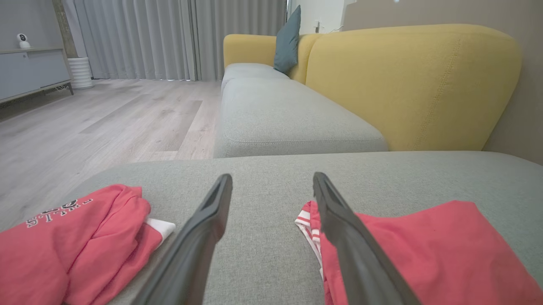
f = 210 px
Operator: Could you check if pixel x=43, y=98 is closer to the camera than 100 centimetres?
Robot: no
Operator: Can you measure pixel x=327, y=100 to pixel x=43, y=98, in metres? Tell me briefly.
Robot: The distance of pixel x=327, y=100 from pixel x=43, y=98 is about 2.978 metres.
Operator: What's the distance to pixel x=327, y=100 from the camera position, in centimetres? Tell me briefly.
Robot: Pixel x=327, y=100 appears at a camera distance of 100.9 centimetres.
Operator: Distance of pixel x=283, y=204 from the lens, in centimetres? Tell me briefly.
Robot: The camera sees pixel x=283, y=204 at a depth of 29.2 centimetres.
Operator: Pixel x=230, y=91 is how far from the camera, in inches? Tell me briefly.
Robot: Seen from the camera, pixel x=230, y=91 lies at a depth of 44.2 inches.
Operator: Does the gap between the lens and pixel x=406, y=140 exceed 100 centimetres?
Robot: no
